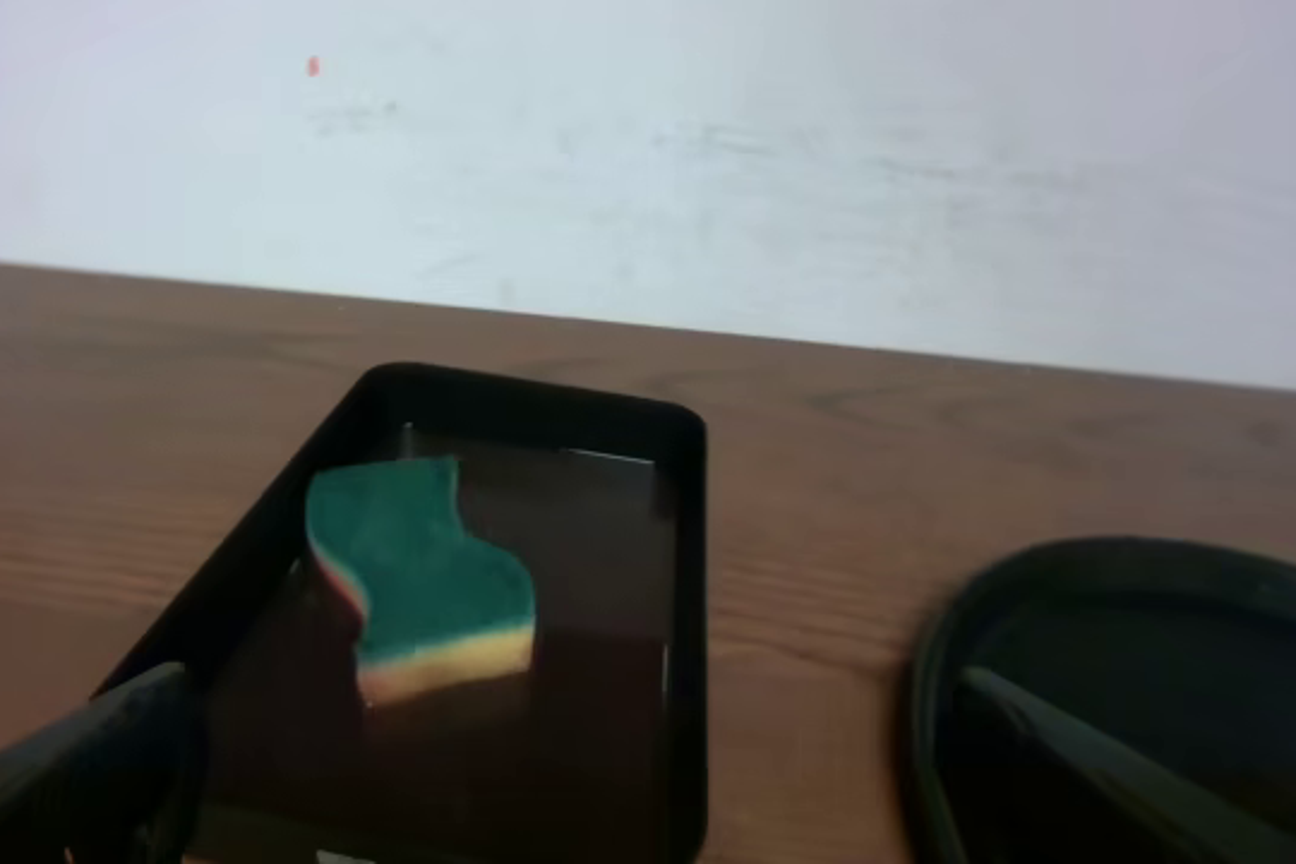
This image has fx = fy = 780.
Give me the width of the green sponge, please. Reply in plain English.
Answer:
That'd be about 2.6 in.
